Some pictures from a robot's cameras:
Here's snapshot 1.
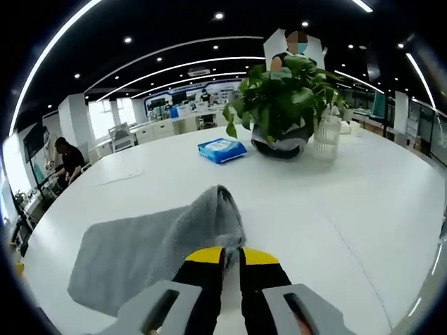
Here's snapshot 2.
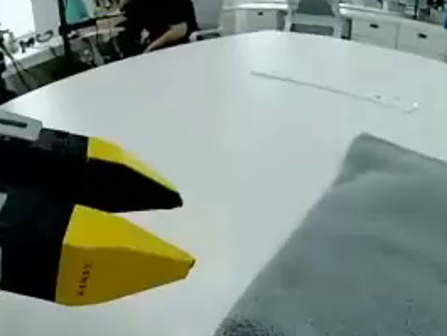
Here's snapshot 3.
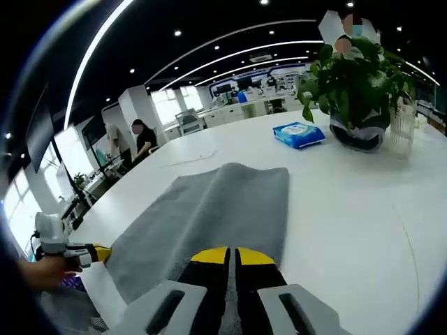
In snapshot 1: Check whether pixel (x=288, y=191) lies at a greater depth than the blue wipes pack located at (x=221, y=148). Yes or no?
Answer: no
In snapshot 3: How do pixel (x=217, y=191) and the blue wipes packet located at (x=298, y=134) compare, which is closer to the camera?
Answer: pixel (x=217, y=191)
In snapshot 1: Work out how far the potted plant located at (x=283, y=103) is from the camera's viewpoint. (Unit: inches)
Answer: Its depth is about 11.9 in.
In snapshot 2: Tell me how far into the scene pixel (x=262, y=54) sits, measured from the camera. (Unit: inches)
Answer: Pixel (x=262, y=54) sits about 31.8 in away.
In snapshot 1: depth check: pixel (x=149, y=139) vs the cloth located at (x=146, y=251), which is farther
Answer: Pixel (x=149, y=139) is deeper.
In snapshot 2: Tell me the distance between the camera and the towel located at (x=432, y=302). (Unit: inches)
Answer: Approximately 5.7 in.
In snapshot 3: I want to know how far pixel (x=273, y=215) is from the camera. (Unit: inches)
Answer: It's roughly 8.3 in from the lens.
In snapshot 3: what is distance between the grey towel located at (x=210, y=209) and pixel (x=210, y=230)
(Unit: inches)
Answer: Estimated: 1.6 in.
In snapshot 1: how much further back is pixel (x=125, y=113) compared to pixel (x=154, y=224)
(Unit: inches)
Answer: Depth difference is 189.3 in.
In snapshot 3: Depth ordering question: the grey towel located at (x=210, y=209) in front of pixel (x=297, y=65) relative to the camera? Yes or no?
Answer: yes
